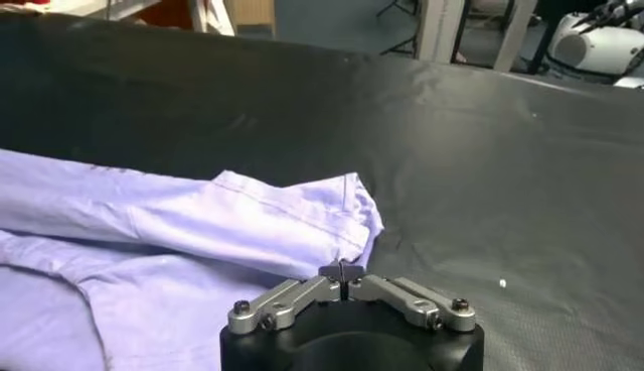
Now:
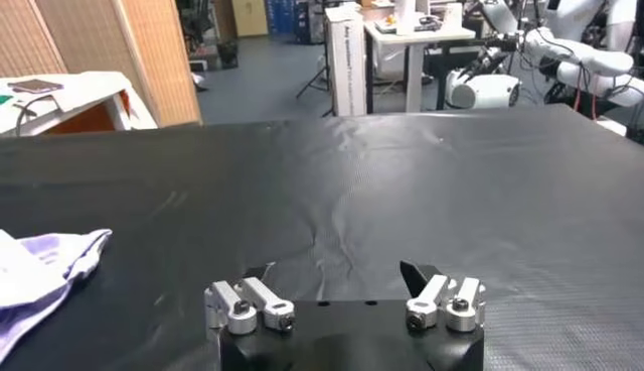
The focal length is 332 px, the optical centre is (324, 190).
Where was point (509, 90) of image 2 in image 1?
[634, 51]
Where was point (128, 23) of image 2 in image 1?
out of view
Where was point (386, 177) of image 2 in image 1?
[461, 148]
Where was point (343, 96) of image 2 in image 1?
[431, 29]
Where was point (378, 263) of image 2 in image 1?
[431, 242]
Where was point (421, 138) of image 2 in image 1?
[511, 108]
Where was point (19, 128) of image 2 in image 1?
[109, 9]
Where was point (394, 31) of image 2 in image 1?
out of view
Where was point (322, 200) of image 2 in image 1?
[387, 157]
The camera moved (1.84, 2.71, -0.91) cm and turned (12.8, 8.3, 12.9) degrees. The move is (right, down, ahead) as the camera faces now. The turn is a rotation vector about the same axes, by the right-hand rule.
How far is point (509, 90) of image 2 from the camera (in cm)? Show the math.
In image 1: (634, 51)
Lens distortion: small
Without the rotation = (634, 51) rotated by (-12.8, -8.3, -12.9) degrees = (512, 93)
Shift in x = 512 - 509 = 3 px, too small to triangulate
Depth by eye ~ 250.5 cm
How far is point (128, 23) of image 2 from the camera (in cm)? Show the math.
In image 1: out of view, so can't triangulate
Depth by eye ~ 188.6 cm
